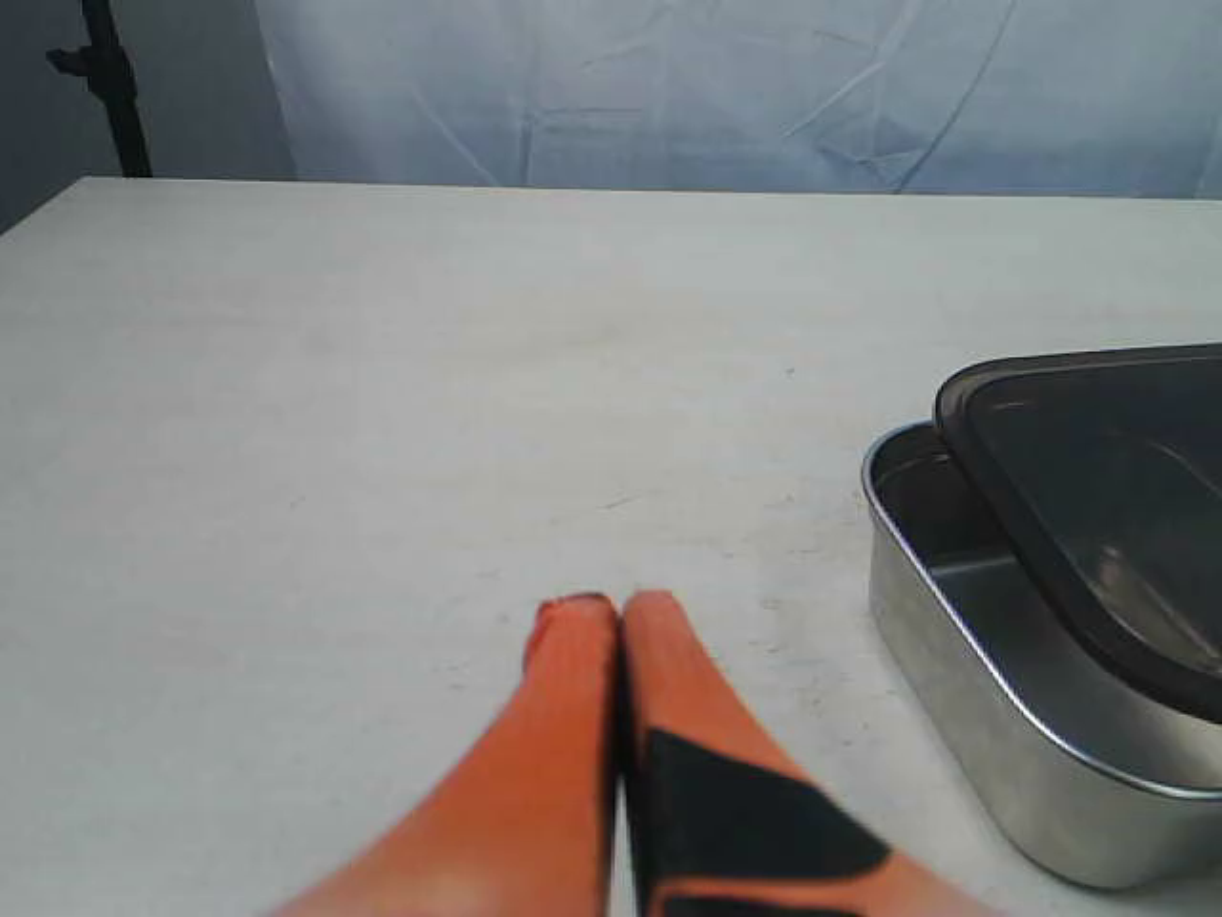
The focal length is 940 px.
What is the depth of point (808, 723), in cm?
30.7
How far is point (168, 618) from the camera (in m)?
0.34
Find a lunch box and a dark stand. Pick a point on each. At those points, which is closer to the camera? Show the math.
Lunch box: at (993, 669), depth ≈ 25.0 cm
Dark stand: at (109, 85), depth ≈ 66.9 cm
Compare the depths: 25.0 < 66.9
Closer to the camera: lunch box
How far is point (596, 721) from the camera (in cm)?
8.6
